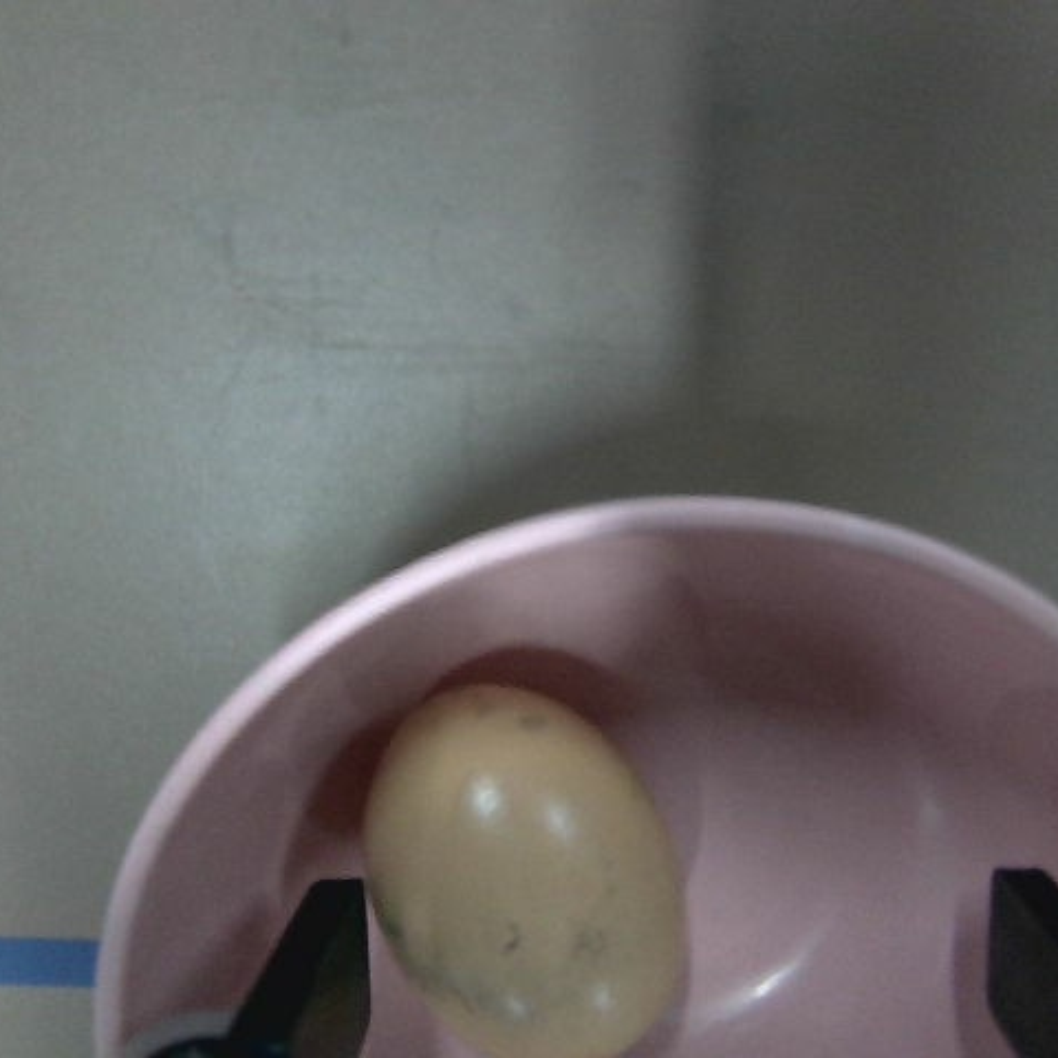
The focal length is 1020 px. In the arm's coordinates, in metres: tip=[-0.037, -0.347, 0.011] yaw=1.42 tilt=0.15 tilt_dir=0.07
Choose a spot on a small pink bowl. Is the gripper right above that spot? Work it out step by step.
Small pink bowl: at (871, 728)
Going straight down, the gripper lands at: (669, 898)
Error right in the image ~ 0.031 m
Error up in the image ~ 0.027 m
Image right, in the arm's axes = (cos(yaw), sin(yaw)) = (cos(1.42), sin(1.42)) = (0.150, 0.989)
Image up, in the arm's axes = (-sin(yaw), cos(yaw)) = (-0.989, 0.150)
Move = error right * image right + error up * image up = 0.031 * (0.150, 0.989) + 0.027 * (-0.989, 0.150) = (-0.022, 0.035) m
New position = tip + move = (-0.037, -0.347) + (-0.022, 0.035) = (-0.059, -0.312) m
Length of the move = sqrt((-0.022)**2 + 0.035**2) = 0.041 m
Lined up (within 0.02 m)? 0.041 >= 0.02, so no
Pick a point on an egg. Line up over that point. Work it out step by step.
Egg: at (516, 893)
Going straight down, the gripper lands at: (669, 898)
Error right in the image ~ -0.023 m
Error up in the image ~ 0.016 m
Image right, in the arm's axes = (cos(yaw), sin(yaw)) = (cos(1.42), sin(1.42)) = (0.150, 0.989)
Image up, in the arm's axes = (-sin(yaw), cos(yaw)) = (-0.989, 0.150)
Move = error right * image right + error up * image up = -0.023 * (0.150, 0.989) + 0.016 * (-0.989, 0.150) = (-0.019, -0.020) m
New position = tip + move = (-0.037, -0.347) + (-0.019, -0.020) = (-0.056, -0.367) m
Length of the move = sqrt((-0.019)**2 + (-0.020)**2) = 0.028 m
Lined up before moving (within 0.02 m)? 0.028 >= 0.02, so no
